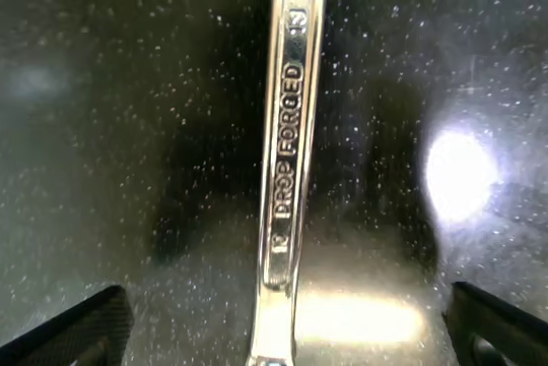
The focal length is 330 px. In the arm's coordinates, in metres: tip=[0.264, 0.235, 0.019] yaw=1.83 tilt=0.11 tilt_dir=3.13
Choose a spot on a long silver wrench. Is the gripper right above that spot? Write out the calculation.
Long silver wrench: at (274, 262)
Going straight down, the gripper lands at: (281, 289)
Gap right in the picture: about -0.003 m
Gap up in the picture: about 0.010 m
Picture right, in the arm's axes = (cos(yaw), sin(yaw)) = (cos(1.83), sin(1.83)) = (-0.256, 0.967)
Picture up, in the arm's axes = (-sin(yaw), cos(yaw)) = (-0.967, -0.256)
Move = gap right * picture right + gap up * picture up = -0.003 * (-0.256, 0.967) + 0.010 * (-0.967, -0.256) = (-0.009, -0.005) m
New position = tip + move = (0.264, 0.235) + (-0.009, -0.005) = (0.255, 0.230) m
Length of the move = sqrt((-0.009)^2 + (-0.005)^2) = 0.010 m
Lined up (within 0.02 m)? 0.010 < 0.02, so yes
